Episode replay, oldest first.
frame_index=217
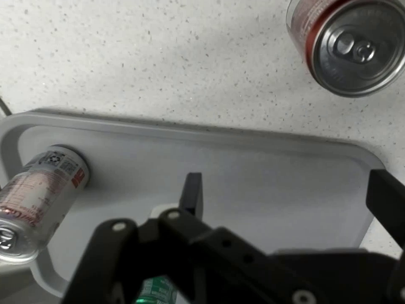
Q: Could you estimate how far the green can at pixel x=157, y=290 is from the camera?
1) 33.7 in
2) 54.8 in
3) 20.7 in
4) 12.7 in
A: 4
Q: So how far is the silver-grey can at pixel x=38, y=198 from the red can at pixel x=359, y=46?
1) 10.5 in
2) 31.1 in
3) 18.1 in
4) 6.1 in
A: 1
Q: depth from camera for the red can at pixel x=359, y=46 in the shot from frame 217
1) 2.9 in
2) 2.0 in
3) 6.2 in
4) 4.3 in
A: 3
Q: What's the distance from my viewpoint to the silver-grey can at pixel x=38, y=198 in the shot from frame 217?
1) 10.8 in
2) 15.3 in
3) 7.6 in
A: 1
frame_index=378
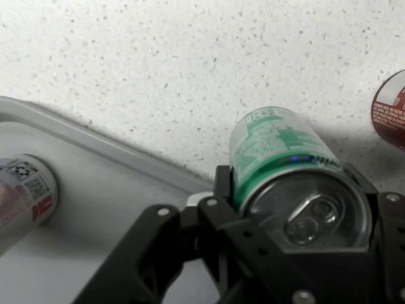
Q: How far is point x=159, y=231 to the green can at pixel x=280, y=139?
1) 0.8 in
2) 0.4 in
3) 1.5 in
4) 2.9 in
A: 4
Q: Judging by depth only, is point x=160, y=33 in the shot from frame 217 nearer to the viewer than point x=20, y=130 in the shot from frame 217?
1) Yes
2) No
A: 1
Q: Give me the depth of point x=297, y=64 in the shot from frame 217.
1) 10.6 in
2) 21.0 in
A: 1
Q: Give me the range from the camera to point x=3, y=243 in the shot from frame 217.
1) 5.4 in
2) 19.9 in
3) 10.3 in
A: 3
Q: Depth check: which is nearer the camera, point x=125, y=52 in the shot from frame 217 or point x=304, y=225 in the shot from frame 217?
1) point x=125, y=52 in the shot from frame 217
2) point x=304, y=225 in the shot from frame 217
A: 1
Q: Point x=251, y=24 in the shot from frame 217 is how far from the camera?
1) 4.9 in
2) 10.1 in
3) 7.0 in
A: 2
